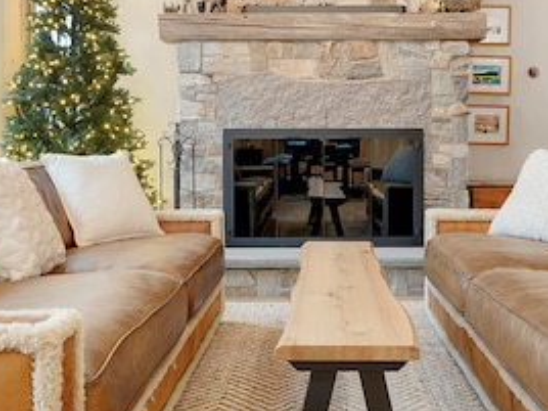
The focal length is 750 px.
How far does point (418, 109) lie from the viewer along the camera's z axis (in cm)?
477

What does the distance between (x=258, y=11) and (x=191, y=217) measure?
2.01 meters

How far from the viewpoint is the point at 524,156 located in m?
5.61

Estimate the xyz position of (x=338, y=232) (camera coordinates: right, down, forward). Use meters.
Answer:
(0.42, 0.17, 4.84)

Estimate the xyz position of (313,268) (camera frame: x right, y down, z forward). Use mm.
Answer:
(135, 206, 2498)

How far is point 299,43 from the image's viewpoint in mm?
4751

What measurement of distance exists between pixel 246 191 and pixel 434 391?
2.46m

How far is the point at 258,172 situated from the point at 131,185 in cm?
158

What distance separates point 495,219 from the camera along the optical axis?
333cm

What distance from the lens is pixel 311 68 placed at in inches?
187

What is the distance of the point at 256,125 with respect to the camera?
15.8 feet

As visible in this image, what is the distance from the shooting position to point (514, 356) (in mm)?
1885

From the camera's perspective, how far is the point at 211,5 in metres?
4.93

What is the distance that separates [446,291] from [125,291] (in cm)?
135

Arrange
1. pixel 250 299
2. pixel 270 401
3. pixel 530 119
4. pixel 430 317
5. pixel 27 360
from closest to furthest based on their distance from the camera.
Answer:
pixel 27 360 → pixel 270 401 → pixel 430 317 → pixel 250 299 → pixel 530 119

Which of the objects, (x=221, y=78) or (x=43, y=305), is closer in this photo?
(x=43, y=305)

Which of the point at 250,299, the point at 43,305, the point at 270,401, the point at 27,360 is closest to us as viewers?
the point at 27,360

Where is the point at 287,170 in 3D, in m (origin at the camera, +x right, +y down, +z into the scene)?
(0.09, -0.23, 4.82)

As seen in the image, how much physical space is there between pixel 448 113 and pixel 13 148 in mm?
2913

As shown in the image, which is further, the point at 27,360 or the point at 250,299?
the point at 250,299

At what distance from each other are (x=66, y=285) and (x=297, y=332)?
2.76 feet

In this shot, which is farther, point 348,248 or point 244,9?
point 244,9

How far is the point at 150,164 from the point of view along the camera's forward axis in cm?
535
